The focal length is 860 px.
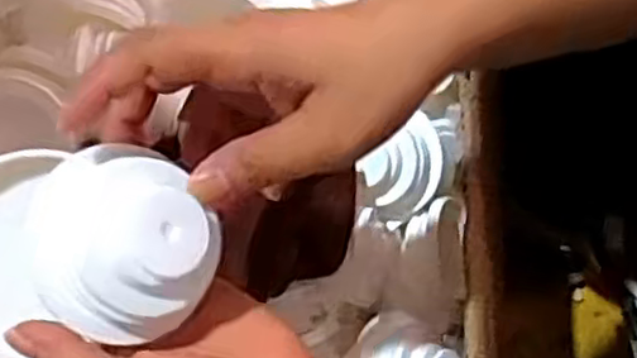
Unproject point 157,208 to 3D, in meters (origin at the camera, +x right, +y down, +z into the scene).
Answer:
(-0.057, 0.010, 0.307)

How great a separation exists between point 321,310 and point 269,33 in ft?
0.75

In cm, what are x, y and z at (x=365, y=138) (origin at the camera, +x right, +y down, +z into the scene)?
(1.8, -1.5, 32.2)

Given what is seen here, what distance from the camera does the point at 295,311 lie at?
49.9 cm

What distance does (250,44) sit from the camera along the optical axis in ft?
1.02

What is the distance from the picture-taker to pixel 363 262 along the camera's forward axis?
51.2 cm

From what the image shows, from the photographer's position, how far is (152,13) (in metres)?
0.52

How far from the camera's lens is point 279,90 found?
0.32m

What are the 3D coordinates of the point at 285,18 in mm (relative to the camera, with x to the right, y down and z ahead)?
(-13, -61, 327)

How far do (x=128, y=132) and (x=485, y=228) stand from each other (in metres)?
0.21

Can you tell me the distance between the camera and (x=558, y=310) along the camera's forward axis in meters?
0.84

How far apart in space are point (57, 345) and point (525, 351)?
609mm

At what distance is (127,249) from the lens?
11.89 inches

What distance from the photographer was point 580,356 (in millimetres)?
824

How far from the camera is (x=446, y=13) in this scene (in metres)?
0.33
